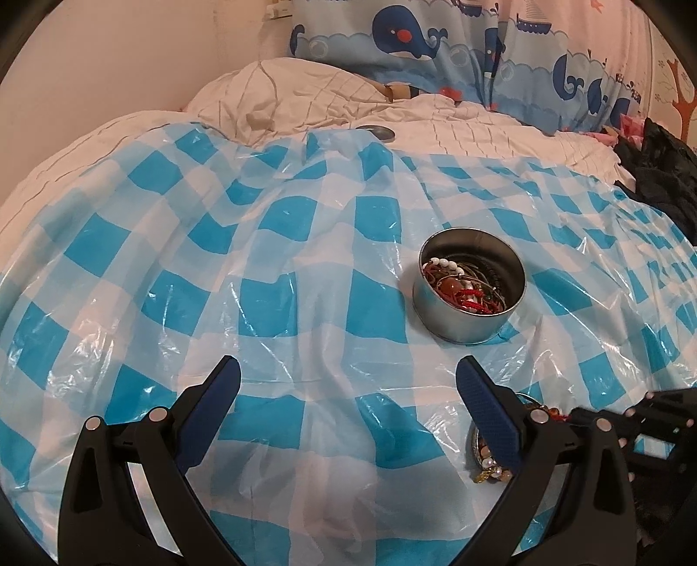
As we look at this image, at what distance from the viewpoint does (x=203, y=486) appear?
114 mm

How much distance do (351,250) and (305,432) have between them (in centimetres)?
15.6

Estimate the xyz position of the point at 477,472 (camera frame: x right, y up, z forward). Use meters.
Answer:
(0.089, -0.128, 0.132)

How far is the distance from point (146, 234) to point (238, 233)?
11.4 centimetres

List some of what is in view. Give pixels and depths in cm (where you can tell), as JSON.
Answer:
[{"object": "round metal tin", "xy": [469, 316], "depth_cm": 18.5}, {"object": "round metal lid", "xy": [376, 132]}, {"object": "whale-print pillow", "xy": [435, 39]}, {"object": "white quilted bed", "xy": [458, 126], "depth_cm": 62.2}, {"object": "blue-and-white checked plastic sheet", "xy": [279, 261], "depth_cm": 24.8}]

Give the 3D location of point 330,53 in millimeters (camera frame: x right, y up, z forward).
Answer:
(-57, 845, 715)

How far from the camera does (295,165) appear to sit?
1.335 feet

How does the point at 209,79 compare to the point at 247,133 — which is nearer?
the point at 247,133

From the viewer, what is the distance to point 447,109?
0.700 m

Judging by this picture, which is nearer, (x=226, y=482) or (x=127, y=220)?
(x=226, y=482)

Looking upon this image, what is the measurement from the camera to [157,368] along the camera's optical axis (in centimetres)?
17.3

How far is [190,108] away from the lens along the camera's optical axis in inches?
19.95

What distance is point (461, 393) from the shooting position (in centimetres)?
10.6

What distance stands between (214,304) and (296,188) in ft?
0.569

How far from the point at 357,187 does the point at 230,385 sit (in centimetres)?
27.4

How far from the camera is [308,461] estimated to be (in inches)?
5.31

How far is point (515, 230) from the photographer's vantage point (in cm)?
27.3

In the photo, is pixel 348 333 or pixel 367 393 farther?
pixel 348 333
